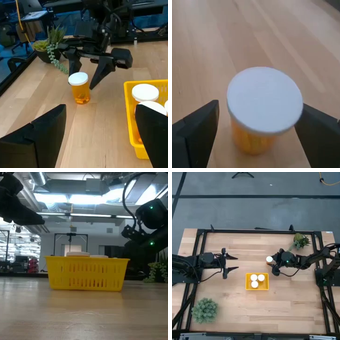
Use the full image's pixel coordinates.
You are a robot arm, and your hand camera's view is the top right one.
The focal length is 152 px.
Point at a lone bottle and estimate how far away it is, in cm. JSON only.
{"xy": [264, 103], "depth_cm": 8.1}
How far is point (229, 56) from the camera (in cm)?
19.9
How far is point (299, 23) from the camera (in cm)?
25.7
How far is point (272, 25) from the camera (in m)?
0.248
